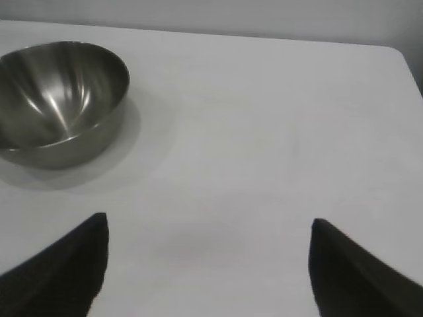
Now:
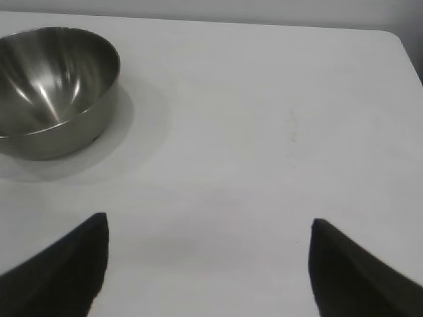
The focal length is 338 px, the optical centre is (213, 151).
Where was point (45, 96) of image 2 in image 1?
[56, 107]
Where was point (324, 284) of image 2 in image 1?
on the gripper
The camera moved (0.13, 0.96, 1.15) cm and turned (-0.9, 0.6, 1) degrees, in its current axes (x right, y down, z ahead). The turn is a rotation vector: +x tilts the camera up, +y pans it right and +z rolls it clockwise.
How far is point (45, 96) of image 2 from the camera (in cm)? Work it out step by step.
Match in image 1: (56, 107)
Lens distortion: small
Without the rotation = (56, 107) rotated by (0.9, -0.6, -1) degrees = (51, 104)
Parallax in y = 104 - 96 = 8 px, too small to triangulate
Depth by eye ≈ 49.4 cm
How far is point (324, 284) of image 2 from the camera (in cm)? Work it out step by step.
Match in image 1: it moves with the camera, so can't triangulate
Depth by eye ≈ 10.9 cm
